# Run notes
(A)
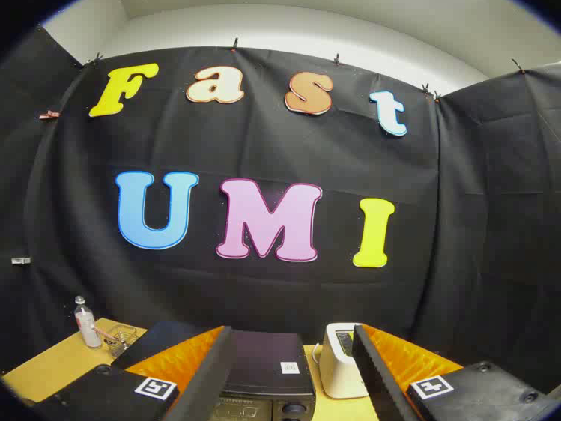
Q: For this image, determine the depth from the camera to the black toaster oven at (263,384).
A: 28.0 centimetres
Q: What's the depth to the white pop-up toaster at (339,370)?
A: 39.8 centimetres
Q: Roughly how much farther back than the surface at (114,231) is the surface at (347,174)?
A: 19.9 centimetres
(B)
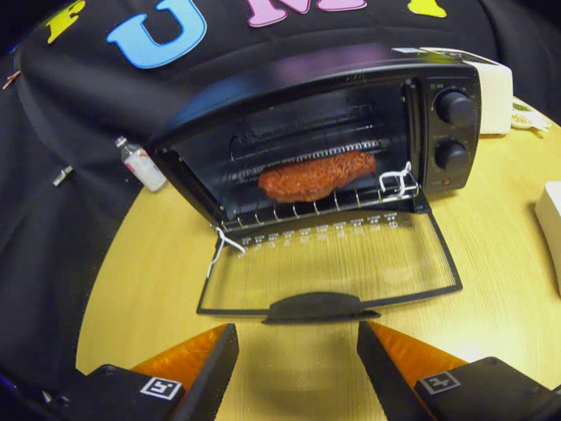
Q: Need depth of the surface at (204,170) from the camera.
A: 30.3 centimetres
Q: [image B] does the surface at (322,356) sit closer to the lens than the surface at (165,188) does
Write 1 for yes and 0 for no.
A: 1
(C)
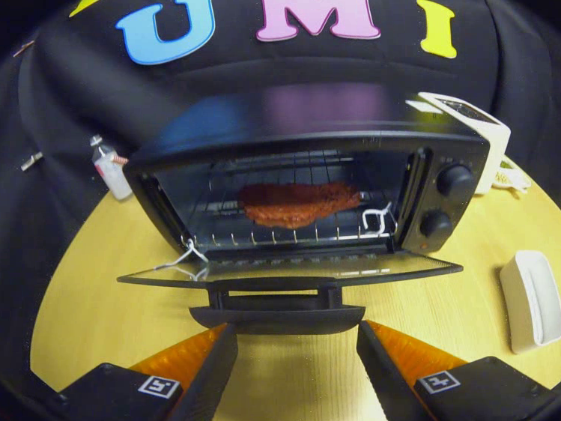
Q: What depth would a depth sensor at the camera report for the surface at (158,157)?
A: 19.2 centimetres
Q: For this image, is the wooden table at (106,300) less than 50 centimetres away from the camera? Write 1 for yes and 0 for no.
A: 1
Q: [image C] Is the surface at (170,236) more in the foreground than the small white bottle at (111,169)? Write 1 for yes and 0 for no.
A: 1
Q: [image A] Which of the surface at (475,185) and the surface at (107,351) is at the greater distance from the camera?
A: the surface at (475,185)
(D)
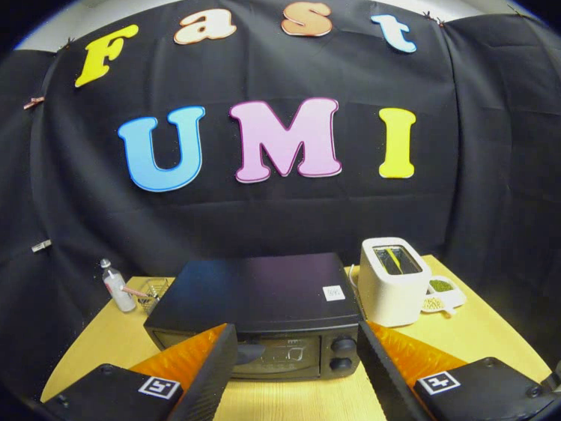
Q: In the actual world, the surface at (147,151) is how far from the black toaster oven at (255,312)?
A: 74.9 centimetres
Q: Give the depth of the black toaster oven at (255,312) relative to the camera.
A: 32.1 centimetres
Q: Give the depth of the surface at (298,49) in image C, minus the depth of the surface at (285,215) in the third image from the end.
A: 30.7 centimetres
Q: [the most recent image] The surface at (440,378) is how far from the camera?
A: 5.4 centimetres
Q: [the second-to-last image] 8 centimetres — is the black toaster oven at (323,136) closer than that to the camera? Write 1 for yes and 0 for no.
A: 0
